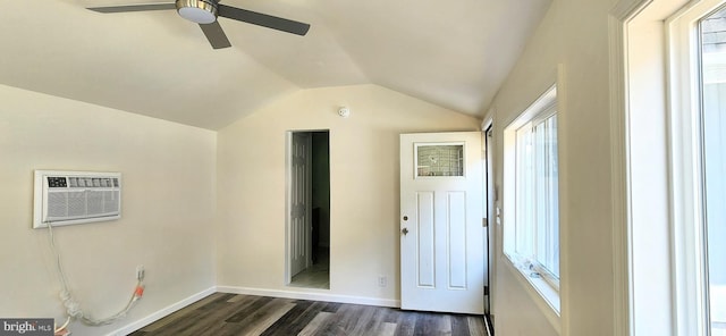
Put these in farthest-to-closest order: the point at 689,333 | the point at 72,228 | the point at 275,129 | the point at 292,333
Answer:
the point at 275,129 > the point at 292,333 > the point at 72,228 > the point at 689,333

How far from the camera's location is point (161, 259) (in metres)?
3.40

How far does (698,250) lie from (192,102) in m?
3.63

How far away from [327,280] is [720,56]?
4.13m

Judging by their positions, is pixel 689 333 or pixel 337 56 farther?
pixel 337 56

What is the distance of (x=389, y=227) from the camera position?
3719 millimetres

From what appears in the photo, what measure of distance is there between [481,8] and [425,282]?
2832mm

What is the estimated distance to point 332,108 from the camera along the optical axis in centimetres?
391

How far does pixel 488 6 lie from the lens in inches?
53.5

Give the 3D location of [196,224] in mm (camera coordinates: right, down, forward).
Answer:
(-1967, 665, 3889)

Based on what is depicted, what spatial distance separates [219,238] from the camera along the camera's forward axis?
4168 millimetres

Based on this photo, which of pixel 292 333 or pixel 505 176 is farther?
pixel 292 333

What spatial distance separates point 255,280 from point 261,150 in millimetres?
1618

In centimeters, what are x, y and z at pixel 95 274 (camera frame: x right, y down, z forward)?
(-224, 89, 276)

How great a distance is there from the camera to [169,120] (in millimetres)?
3488

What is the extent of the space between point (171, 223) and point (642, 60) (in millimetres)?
3963

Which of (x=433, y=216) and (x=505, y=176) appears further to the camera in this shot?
(x=433, y=216)

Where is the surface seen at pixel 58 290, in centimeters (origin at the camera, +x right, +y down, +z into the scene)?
(-231, 92, 249)

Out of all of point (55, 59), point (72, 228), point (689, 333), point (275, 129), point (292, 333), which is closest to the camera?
point (689, 333)

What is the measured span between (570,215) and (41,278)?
11.1 ft

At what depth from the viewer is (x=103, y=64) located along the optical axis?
2316mm

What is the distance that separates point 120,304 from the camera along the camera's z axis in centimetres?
296

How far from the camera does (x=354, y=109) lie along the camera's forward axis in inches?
152
